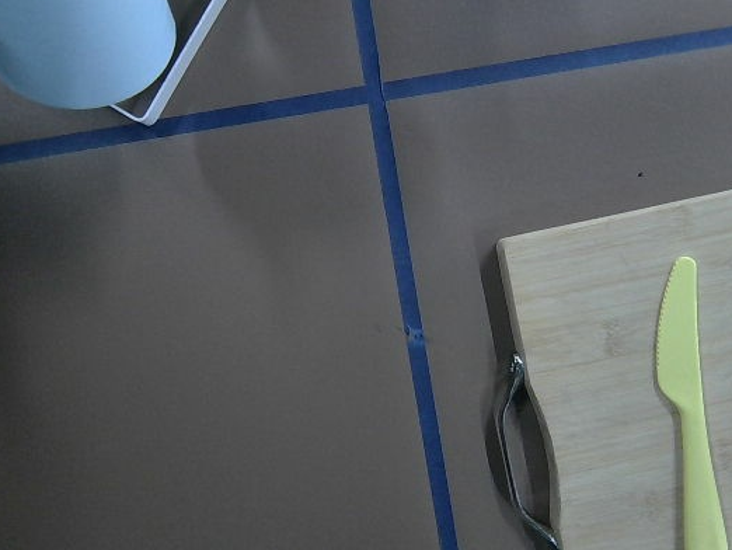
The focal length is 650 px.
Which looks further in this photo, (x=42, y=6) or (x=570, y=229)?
(x=570, y=229)

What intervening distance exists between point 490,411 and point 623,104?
0.603ft

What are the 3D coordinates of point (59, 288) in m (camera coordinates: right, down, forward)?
(-0.167, 0.007, 0.362)

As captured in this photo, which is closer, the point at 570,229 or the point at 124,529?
the point at 570,229

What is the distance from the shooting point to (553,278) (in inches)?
13.53

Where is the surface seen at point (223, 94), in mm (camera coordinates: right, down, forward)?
(-77, -98, 357)

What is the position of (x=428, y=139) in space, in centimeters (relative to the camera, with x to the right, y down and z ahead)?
(3.4, -7.4, 35.5)

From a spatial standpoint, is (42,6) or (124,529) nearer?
(42,6)

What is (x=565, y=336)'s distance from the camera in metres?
0.345

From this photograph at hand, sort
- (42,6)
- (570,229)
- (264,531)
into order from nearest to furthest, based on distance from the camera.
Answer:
1. (42,6)
2. (570,229)
3. (264,531)

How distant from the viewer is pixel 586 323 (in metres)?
0.344

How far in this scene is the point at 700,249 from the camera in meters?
0.340

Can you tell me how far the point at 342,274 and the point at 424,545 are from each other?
0.517 ft

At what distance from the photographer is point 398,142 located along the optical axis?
1.165 ft

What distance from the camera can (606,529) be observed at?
0.350 meters

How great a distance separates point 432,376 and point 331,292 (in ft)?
0.238

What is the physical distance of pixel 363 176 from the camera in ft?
1.169

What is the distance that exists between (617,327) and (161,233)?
251 millimetres

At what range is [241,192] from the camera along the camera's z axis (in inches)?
14.11

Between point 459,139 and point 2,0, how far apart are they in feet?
0.717

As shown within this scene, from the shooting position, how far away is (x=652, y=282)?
342 mm

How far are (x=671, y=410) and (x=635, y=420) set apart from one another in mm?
19

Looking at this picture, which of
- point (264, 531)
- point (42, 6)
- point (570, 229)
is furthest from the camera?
point (264, 531)
